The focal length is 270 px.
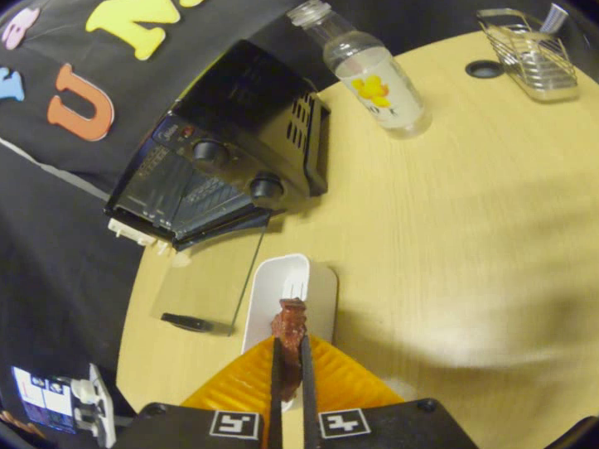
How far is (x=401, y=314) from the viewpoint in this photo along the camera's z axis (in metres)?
0.199

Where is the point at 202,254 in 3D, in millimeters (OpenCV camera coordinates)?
(-185, 65, 480)

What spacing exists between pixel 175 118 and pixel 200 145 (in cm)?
3.8

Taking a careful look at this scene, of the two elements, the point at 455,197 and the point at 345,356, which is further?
the point at 455,197

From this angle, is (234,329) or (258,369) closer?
(258,369)

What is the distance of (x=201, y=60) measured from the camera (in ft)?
1.497

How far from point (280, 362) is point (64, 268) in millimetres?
1190

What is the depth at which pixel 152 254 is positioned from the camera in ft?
2.524

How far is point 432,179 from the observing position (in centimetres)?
24.9

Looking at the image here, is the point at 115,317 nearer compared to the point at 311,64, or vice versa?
the point at 311,64

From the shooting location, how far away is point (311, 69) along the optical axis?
0.475 m

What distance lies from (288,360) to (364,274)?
147 millimetres

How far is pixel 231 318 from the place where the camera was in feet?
1.117

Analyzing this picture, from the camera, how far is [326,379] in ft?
0.302

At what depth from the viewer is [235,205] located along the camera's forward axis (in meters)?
0.354

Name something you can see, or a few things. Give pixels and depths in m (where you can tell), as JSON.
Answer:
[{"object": "wooden table", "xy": [500, 220], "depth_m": 0.179}, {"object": "white dish", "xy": [268, 287], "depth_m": 0.259}, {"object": "wire basket", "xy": [529, 55]}, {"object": "clear bottle", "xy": [372, 79]}, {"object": "oven", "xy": [235, 137], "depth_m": 0.227}]

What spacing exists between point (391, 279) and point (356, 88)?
214 millimetres

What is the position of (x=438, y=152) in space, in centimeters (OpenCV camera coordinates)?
(15.5, -9.2, 25.7)
